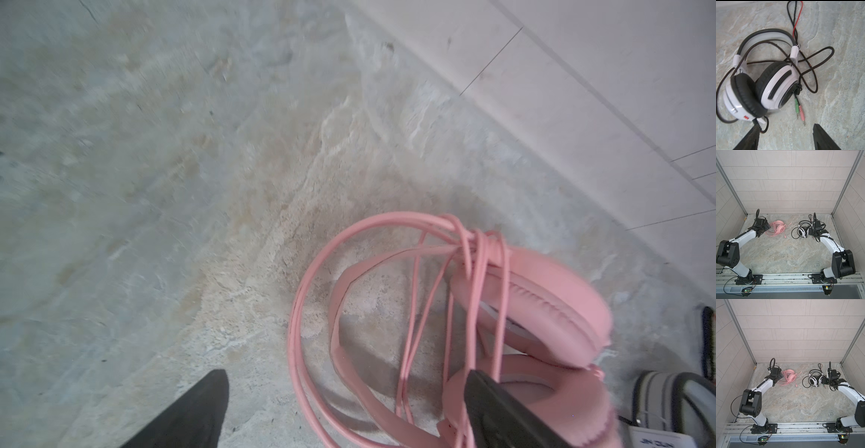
The camera sees the surface at 248,243 at a depth of 20.1 cm.
As the crow flies, the surface at 184,124 to the pink ear cup at 541,302 is 29.0 cm.
Of the surface at 581,331 and the surface at 129,181, the one nearer the lens is the surface at 581,331.
